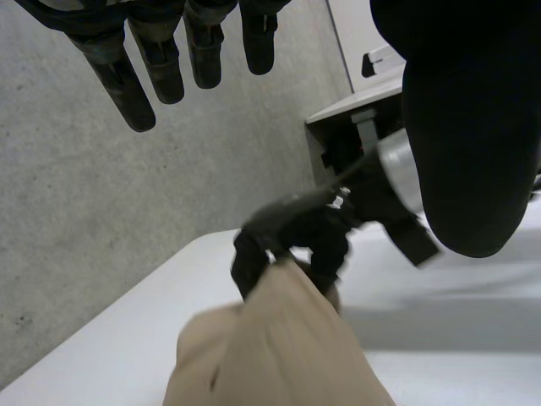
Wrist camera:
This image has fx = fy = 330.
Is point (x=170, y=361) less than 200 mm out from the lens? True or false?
false

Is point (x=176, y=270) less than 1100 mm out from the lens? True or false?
true

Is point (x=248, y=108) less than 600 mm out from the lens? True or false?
false

